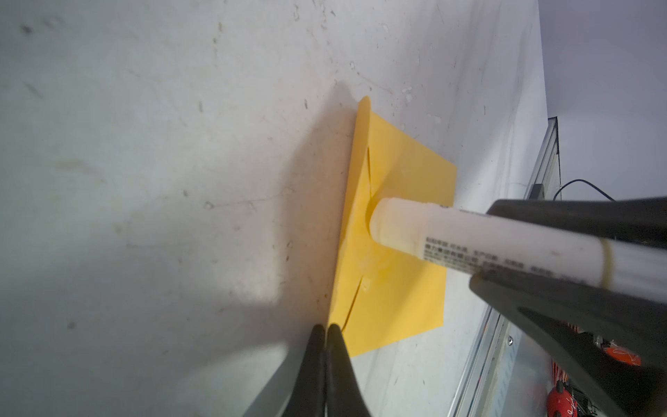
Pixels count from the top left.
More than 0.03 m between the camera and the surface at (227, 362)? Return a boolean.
true
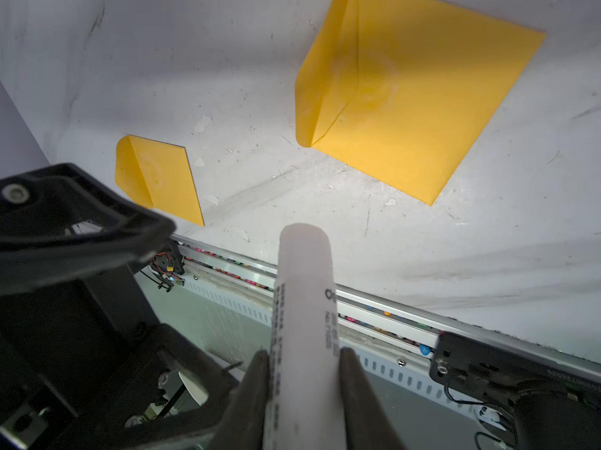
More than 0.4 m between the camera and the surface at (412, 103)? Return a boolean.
false
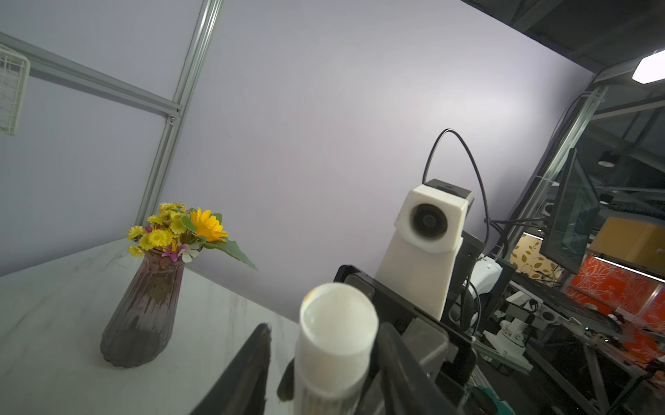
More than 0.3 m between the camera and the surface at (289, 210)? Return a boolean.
true
